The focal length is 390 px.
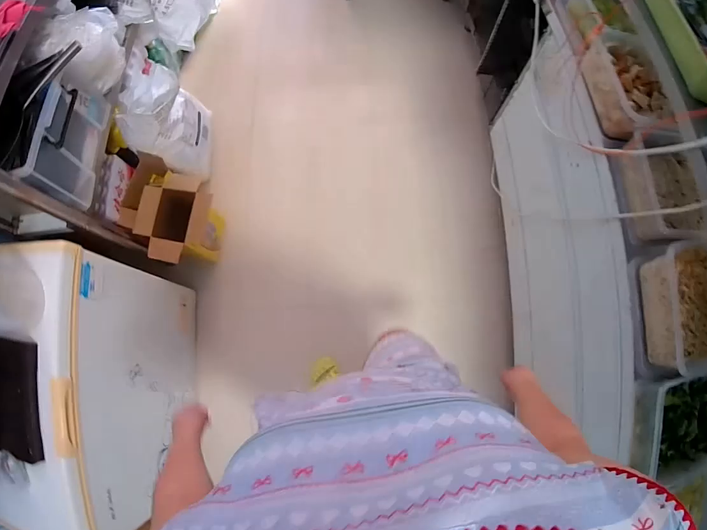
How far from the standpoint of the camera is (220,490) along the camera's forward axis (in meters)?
0.264

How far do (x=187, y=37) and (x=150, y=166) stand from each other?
1.551 ft

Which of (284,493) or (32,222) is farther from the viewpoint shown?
(32,222)

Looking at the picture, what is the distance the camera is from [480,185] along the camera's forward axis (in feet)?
5.014

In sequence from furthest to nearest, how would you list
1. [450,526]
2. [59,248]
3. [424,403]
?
[59,248] → [424,403] → [450,526]

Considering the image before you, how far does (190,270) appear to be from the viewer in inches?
58.18

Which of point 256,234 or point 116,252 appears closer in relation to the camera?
point 116,252

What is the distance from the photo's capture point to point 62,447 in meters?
0.596

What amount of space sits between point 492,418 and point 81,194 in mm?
1068

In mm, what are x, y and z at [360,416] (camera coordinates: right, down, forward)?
(7, 134, 328)

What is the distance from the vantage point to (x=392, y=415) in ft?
1.061

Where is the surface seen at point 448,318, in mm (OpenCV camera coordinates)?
(359, 201, 1445)

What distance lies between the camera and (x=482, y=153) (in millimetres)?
1550

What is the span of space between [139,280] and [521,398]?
3.280 feet

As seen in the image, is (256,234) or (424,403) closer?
(424,403)

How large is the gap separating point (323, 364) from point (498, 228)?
85.3 cm

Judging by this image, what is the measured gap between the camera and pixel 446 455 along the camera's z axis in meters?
0.256

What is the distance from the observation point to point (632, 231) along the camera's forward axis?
69.0 centimetres

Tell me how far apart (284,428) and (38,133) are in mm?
824

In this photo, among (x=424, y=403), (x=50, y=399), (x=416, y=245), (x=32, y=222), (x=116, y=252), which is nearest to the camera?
(x=424, y=403)

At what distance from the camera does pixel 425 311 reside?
1.472 metres

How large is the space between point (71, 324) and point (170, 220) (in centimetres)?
55.6

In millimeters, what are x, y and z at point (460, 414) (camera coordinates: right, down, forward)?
(91, 127, 308)
